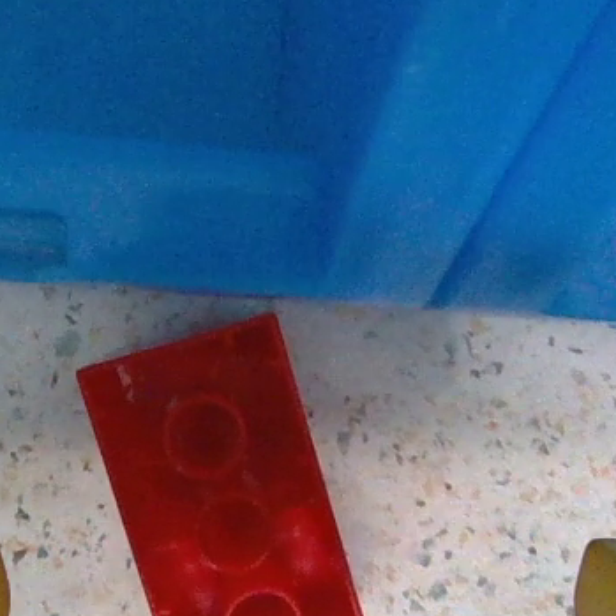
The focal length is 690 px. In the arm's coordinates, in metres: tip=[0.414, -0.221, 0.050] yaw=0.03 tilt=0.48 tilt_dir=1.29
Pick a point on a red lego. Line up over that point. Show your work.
Red lego: pixel (230, 528)
Going straight down, the gripper lands at: (273, 538)
Gap right in the picture ≈ -0.007 m
Gap up in the picture ≈ 0.002 m
Picture right, in the arm's axes = (cos(yaw), sin(yaw)) = (cos(0.03), sin(0.03)) = (1.000, 0.030)
Picture up, in the arm's axes = (-sin(yaw), cos(yaw)) = (-0.030, 1.000)
Move = gap right × picture right + gap up × picture up = -0.007 × (1.000, 0.030) + 0.002 × (-0.030, 1.000) = (-0.007, 0.002) m
Goal = tip + move = (0.414, -0.221) + (-0.007, 0.002) = (0.407, -0.219) m
Length of the move = √((-0.007)² + 0.002²) = 0.007 m
Already lined up (within 0.02 m)? 0.007 < 0.02, so yes
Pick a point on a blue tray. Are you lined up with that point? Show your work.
Blue tray: pixel (67, 184)
Going straight down, the gripper lands at: (273, 538)
Gap right in the picture ≈ -0.026 m
Gap up in the picture ≈ 0.049 m
Picture right, in the arm's axes = (cos(yaw), sin(yaw)) = (cos(0.03), sin(0.03)) = (1.000, 0.030)
Picture up, in the arm's axes = (-sin(yaw), cos(yaw)) = (-0.030, 1.000)
Move = gap right × picture right + gap up × picture up = -0.026 × (1.000, 0.030) + 0.049 × (-0.030, 1.000) = (-0.027, 0.048) m
Goal = tip + move = (0.414, -0.221) + (-0.027, 0.048) = (0.387, -0.173) m
Length of the move = √((-0.027)² + 0.048²) = 0.055 m
Lined up (within 0.02 m)? 0.055 ≥ 0.02, so no
